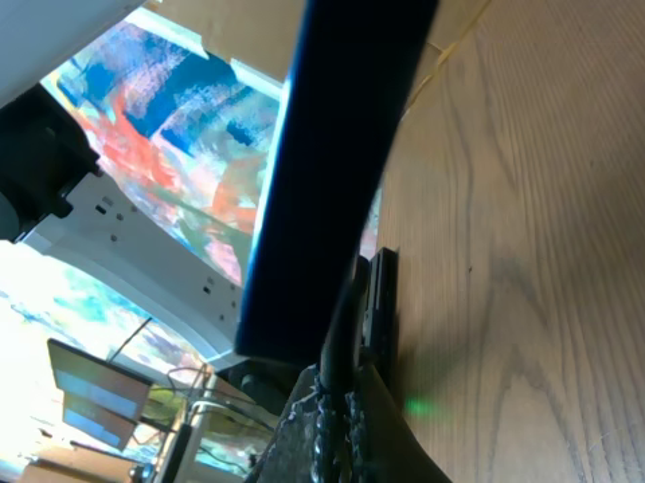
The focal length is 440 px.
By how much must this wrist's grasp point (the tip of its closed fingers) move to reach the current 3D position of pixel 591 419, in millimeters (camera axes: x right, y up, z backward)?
(151, -66, -148)

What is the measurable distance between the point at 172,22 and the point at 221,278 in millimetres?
640

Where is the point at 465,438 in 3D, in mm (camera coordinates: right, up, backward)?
(108, -149, -328)

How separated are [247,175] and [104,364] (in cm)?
107.5

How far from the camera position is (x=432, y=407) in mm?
382

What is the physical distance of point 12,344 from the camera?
84.66 inches

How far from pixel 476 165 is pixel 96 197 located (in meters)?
0.39

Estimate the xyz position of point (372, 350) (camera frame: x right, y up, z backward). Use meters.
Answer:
(0.055, -0.120, -0.477)

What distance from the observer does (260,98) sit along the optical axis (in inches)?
35.10

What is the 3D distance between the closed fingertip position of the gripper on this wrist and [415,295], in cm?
41.1

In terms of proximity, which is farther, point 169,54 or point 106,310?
point 106,310

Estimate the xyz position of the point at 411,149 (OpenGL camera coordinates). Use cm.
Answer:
(14.8, 15.2, -71.9)

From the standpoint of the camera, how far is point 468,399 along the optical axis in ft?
1.12

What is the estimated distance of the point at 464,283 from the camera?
16.34 inches

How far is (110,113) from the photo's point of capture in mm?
1003

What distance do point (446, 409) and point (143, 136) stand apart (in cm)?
93.8

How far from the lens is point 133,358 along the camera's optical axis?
6.082 ft

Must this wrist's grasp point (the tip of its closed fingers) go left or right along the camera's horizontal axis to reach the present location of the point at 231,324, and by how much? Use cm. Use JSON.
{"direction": "left", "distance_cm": 7.8}

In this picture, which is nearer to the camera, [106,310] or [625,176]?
[625,176]

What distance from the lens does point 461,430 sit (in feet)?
1.10

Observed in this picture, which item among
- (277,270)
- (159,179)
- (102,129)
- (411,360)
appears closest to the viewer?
(277,270)

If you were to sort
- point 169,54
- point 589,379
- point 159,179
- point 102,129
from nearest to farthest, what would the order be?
point 589,379 < point 169,54 < point 102,129 < point 159,179

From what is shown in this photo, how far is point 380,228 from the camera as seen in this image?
694mm

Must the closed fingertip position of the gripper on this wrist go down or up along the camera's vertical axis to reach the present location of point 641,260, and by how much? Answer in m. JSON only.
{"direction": "up", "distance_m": 0.023}

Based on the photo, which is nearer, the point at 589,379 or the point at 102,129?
the point at 589,379

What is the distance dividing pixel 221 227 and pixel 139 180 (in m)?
0.24

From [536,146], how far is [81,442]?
11.473 feet
